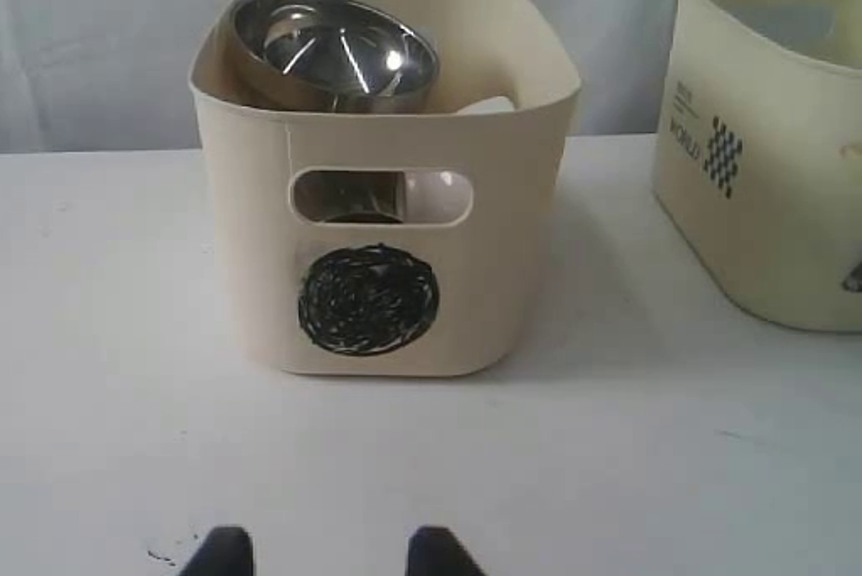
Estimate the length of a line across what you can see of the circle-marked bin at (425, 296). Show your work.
True span ≈ 15.4 cm
Edge pixels: (211, 186), (554, 186)
Span in the image = 554 − 211 = 343 px
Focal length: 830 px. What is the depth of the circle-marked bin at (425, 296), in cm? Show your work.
Depth = focal length × true span / span in the image = 830 × 15.4 / 343 = 37.3 cm
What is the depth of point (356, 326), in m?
0.40
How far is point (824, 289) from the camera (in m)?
0.45
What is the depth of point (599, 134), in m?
0.76
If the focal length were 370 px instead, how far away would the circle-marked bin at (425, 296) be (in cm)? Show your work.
Depth = focal length × true span / span in the image = 370 × 15.4 / 343 = 16.6 cm
